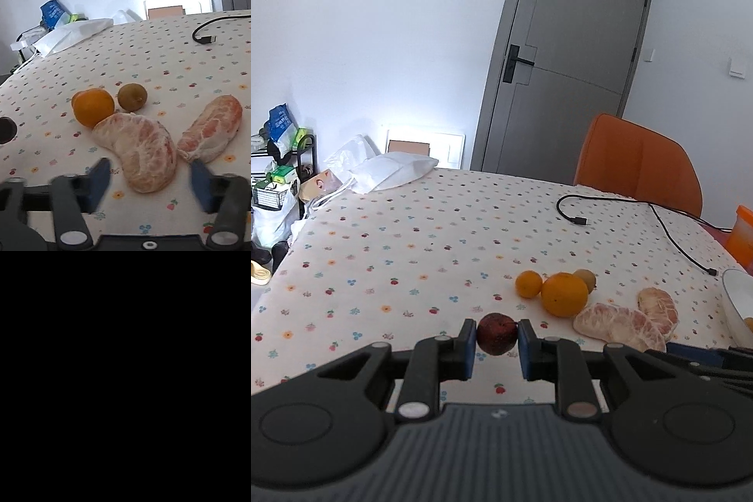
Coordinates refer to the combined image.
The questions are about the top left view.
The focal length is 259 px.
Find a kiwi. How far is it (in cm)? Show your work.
Pixel: (132, 96)
Opposite edges: (119, 105), (145, 89)
Size in the image = √((145 − 119)² + (105 − 89)²) = 31 px
True size ≈ 2.9 cm
Distance = focal length × true size / size in the image = 259 × 2.9 / 31 = 24.2 cm
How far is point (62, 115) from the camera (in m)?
0.28
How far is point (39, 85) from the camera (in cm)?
36.3
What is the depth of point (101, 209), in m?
0.16
